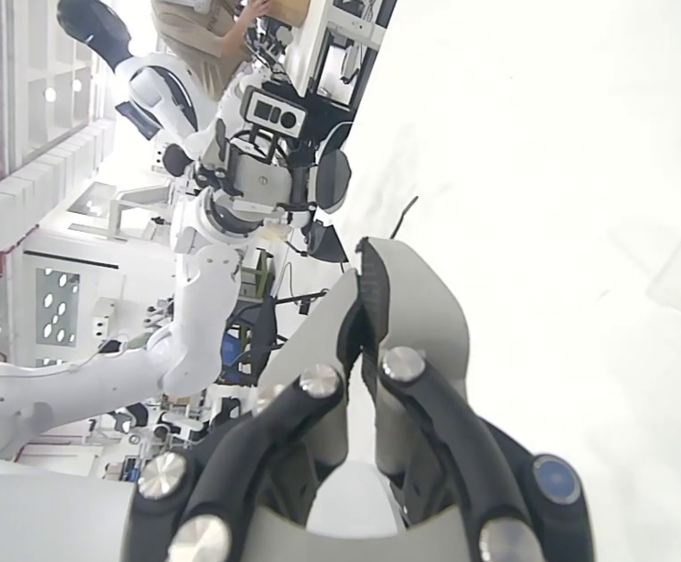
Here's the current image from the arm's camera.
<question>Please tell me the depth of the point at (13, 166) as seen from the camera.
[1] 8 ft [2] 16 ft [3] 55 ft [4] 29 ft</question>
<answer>2</answer>
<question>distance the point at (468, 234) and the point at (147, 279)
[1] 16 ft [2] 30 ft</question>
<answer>1</answer>
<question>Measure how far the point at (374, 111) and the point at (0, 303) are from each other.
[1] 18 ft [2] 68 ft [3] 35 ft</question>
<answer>1</answer>
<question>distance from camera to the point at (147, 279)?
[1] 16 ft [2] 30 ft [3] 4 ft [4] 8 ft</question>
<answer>1</answer>
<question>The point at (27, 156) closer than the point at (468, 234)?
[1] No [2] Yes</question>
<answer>1</answer>
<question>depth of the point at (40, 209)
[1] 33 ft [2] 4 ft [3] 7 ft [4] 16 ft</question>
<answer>4</answer>
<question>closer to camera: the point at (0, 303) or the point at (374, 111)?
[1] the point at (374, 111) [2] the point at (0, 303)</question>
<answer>1</answer>
